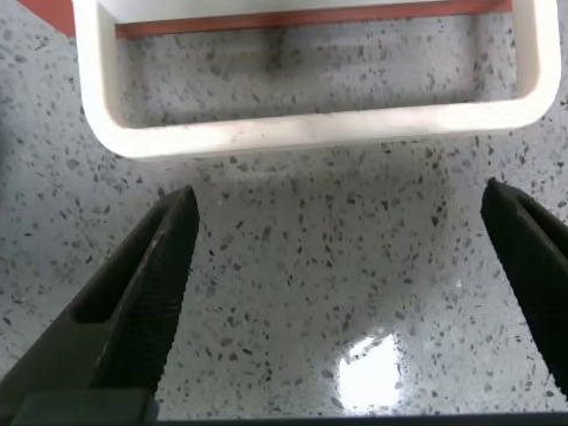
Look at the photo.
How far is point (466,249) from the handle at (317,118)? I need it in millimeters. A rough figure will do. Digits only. 87
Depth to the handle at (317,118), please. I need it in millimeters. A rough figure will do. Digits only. 120
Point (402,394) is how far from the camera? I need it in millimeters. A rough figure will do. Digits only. 156
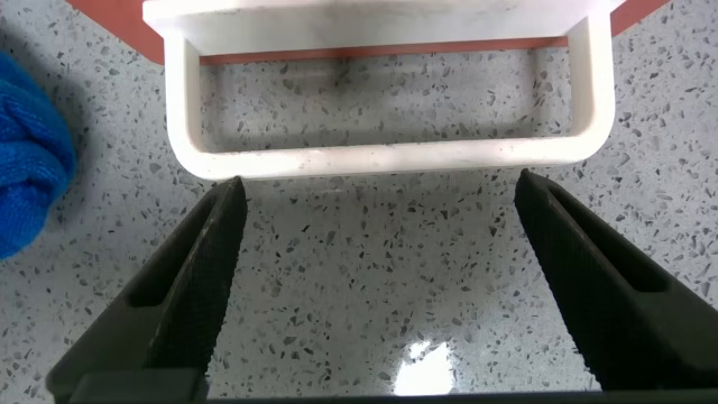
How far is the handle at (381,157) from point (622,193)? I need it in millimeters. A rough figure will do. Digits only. 115
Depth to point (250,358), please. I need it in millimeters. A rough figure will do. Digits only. 155
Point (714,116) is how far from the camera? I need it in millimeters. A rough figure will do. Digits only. 157
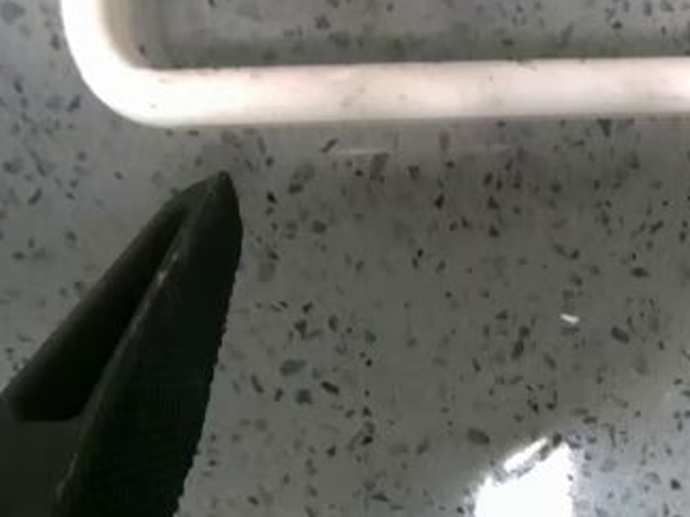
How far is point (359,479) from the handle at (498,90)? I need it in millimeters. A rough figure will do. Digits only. 91
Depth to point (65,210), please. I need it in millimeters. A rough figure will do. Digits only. 156
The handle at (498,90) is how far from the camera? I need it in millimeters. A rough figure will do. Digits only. 108
